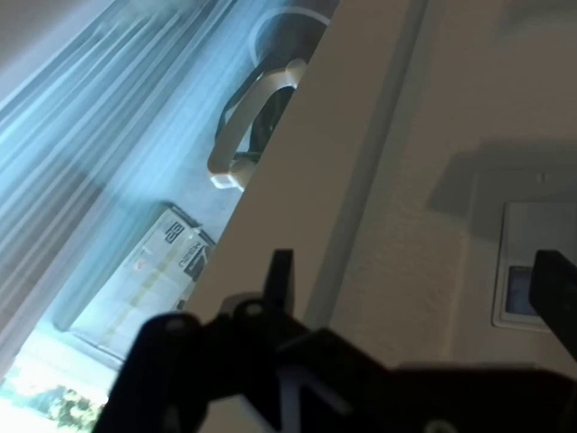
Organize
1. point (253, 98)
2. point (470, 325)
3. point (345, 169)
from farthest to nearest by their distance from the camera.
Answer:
point (253, 98) → point (345, 169) → point (470, 325)

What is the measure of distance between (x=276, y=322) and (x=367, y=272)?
12.3 cm

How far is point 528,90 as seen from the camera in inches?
10.07

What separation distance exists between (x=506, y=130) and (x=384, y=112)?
7.9 centimetres

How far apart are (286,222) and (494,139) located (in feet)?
0.42

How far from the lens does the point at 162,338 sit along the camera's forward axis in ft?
0.34

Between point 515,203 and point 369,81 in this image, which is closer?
point 515,203

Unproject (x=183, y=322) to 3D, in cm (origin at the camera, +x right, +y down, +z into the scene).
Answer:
(-2.5, 2.6, 11.0)

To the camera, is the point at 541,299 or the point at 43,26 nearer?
the point at 541,299

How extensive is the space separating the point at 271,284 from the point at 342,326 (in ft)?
0.31

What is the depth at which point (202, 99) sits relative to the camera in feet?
4.13

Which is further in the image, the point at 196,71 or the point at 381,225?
the point at 196,71

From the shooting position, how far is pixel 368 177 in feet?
0.87

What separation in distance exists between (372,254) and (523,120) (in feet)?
0.39

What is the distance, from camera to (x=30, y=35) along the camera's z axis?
59.7cm

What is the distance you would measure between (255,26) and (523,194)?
1.27 meters

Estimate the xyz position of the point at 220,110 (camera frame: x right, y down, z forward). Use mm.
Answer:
(-192, -305, 1298)

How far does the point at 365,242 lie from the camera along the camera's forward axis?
23.9 cm

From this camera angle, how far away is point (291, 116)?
0.32 meters

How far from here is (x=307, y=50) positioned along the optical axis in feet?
4.12

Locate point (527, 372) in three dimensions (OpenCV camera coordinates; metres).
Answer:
(0.051, 0.034, 0.090)

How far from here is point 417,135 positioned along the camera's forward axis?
0.27 m

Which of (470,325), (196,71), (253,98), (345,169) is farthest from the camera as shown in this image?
(196,71)
